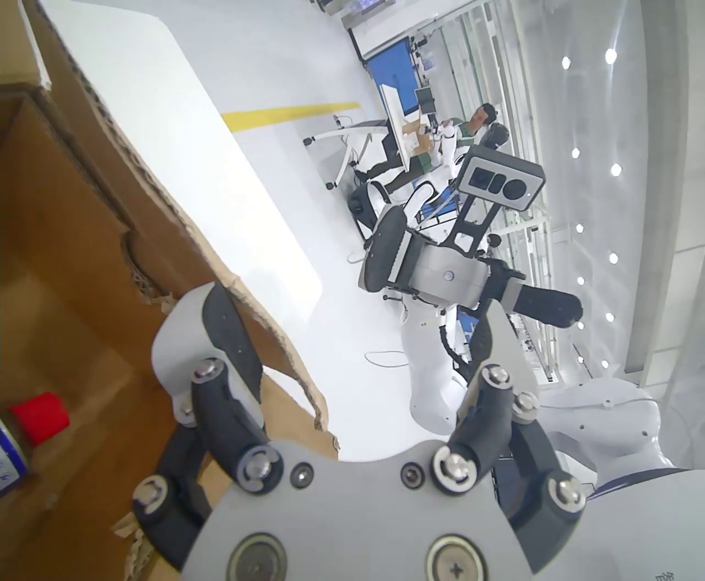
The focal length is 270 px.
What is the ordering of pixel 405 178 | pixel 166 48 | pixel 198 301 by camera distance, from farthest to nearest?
pixel 405 178
pixel 166 48
pixel 198 301

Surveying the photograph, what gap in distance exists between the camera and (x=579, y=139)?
17.800ft

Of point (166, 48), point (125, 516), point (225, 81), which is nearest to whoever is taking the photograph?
point (125, 516)

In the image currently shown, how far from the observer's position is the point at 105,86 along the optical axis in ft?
0.977

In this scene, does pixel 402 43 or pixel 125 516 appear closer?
pixel 125 516

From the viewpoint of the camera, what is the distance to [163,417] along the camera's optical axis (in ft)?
0.752

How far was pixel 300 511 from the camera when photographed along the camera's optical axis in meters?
0.053

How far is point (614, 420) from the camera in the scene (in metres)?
0.318

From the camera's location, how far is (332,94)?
306.0 cm

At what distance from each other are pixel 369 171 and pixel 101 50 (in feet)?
10.038

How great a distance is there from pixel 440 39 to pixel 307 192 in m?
6.083

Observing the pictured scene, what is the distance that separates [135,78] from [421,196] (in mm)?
2475

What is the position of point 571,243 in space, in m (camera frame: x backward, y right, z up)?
(-6.170, 5.127, 1.139)

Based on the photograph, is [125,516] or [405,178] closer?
[125,516]

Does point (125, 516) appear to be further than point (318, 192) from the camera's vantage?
No

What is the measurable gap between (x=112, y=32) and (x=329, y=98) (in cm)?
321.3

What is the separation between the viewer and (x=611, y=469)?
292 millimetres

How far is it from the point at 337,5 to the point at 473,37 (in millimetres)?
3331

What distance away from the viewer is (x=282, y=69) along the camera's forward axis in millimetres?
2127

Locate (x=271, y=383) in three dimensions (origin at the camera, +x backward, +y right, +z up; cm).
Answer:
(-23.3, -7.8, -8.3)

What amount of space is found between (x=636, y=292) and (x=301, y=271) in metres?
7.201

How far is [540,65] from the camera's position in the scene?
5.125 meters

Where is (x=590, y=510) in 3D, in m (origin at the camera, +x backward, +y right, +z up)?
(-0.258, 0.253, -0.242)
